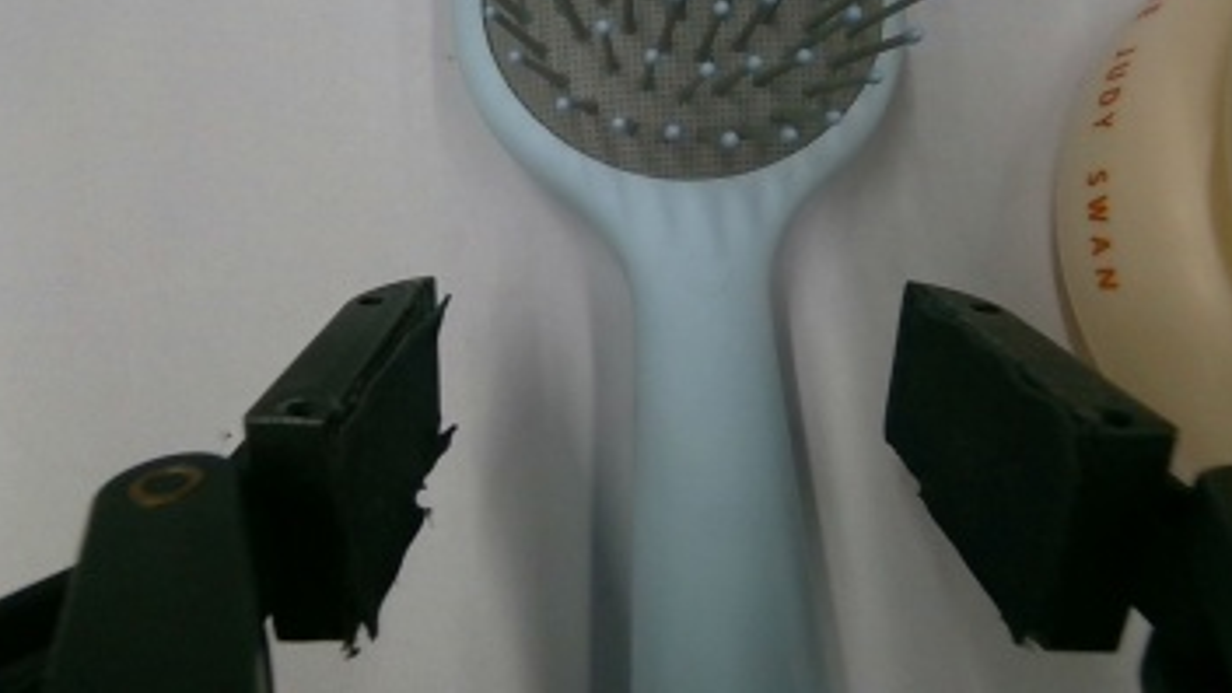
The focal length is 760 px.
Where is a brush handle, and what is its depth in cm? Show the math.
Position in the image: (722, 593)
Opposite edges: (640, 468), (794, 466)
Apparent span = √((794 − 640)² + (468 − 466)²) = 154 px
Physical span ≈ 2.2 cm
Depth = focal length × physical span ÷ apparent span = 760 × 2.2 ÷ 154 = 10.9 cm
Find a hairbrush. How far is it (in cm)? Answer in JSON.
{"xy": [680, 1], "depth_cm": 9.3}
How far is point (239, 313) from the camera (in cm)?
12.6
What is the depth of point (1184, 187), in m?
0.097
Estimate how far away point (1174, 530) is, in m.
0.064
